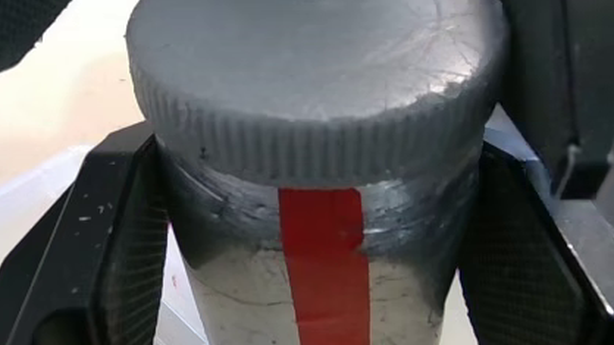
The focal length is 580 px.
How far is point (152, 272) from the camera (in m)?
0.077
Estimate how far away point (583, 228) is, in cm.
6.4
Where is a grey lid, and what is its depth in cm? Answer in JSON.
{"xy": [344, 68], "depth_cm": 6.2}
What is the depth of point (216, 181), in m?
0.066
